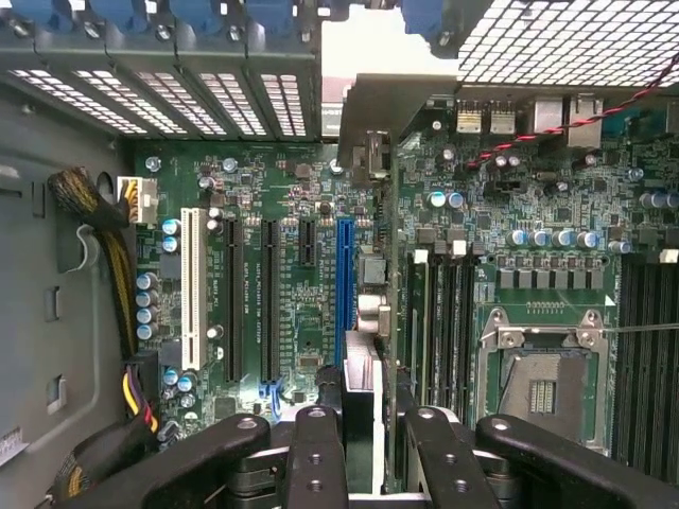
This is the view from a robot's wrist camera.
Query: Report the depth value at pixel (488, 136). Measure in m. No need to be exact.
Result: around 0.22 metres
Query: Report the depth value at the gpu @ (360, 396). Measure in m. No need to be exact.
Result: around 0.12 metres
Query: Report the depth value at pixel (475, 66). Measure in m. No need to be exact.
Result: around 0.18 metres
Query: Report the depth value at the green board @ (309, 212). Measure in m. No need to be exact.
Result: around 0.23 metres
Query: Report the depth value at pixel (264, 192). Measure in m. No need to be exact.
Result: around 0.23 metres
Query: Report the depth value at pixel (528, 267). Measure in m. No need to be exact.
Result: around 0.24 metres
